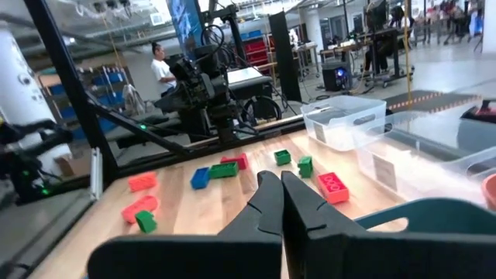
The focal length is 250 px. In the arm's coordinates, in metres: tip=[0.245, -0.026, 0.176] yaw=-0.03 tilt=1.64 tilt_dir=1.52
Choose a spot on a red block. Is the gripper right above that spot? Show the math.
Red block: pixel (335, 191)
Where the gripper would land: below the image
Offset right in the image ~ 0.081 m
Offset up in the image ~ 0.261 m
Image right, in the arm's axes = (cos(yaw), sin(yaw)) = (cos(-0.03), sin(-0.03)) = (1.000, -0.030)
Image up, in the arm's axes = (-sin(yaw), cos(yaw)) = (0.030, 1.000)
Move = offset right * image right + offset up * image up = 0.081 * (1.000, -0.030) + 0.261 * (0.030, 1.000) = (0.089, 0.259) m
New position = tip + move = (0.245, -0.026) + (0.089, 0.259) = (0.334, 0.233) m
Length of the move = sqrt(0.089**2 + 0.259**2) = 0.274 m
Lined up (within 0.02 m)? 0.274 >= 0.02, so no
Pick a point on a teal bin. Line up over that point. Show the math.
Teal bin: pixel (436, 215)
Where the gripper would land: below the image
Offset right in the image ~ 0.139 m
Offset up in the image ~ 0.110 m
Image right, in the arm's axes = (cos(yaw), sin(yaw)) = (cos(-0.03), sin(-0.03)) = (1.000, -0.030)
Image up, in the arm's axes = (-sin(yaw), cos(yaw)) = (0.030, 1.000)
Move = offset right * image right + offset up * image up = 0.139 * (1.000, -0.030) + 0.110 * (0.030, 1.000) = (0.142, 0.106) m
New position = tip + move = (0.245, -0.026) + (0.142, 0.106) = (0.387, 0.080) m
Length of the move = sqrt(0.142**2 + 0.106**2) = 0.177 m
Lined up before moving (within 0.02 m)? 0.177 >= 0.02, so no
